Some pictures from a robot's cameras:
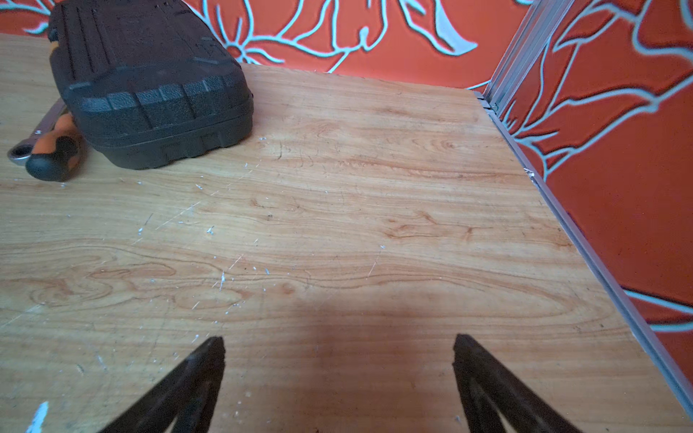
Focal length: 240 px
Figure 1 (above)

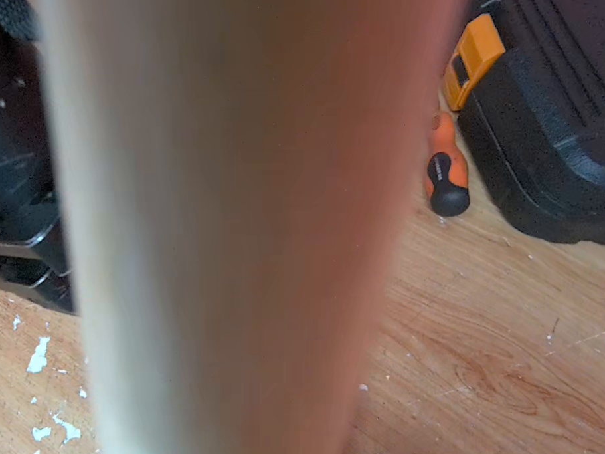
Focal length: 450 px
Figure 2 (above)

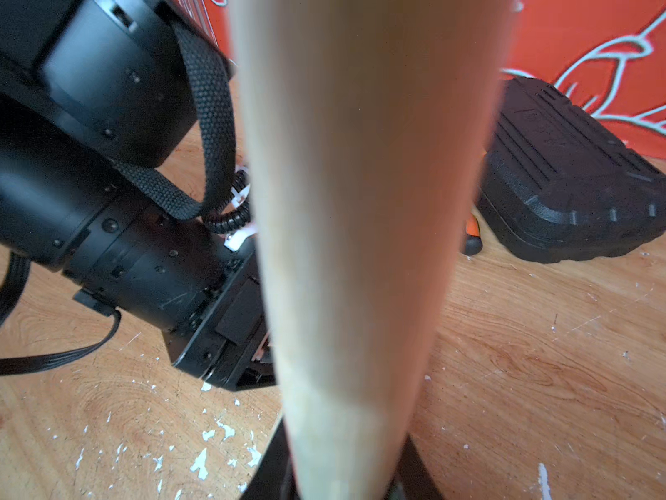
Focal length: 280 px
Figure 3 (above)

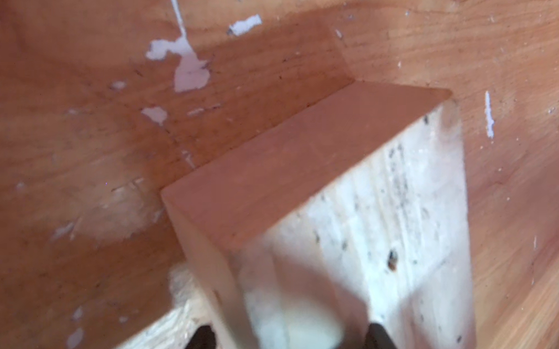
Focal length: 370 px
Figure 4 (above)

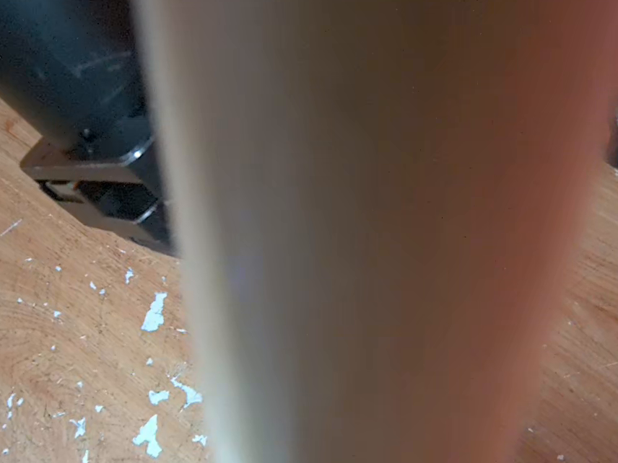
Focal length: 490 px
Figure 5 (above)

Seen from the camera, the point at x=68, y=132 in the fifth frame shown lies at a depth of 14 centimetres.
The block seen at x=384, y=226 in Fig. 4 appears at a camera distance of 9 centimetres.
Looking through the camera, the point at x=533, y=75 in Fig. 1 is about 36 centimetres away.
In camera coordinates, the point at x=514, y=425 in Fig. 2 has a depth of 27 centimetres.
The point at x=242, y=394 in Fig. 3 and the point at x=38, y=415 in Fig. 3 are 17 centimetres apart.
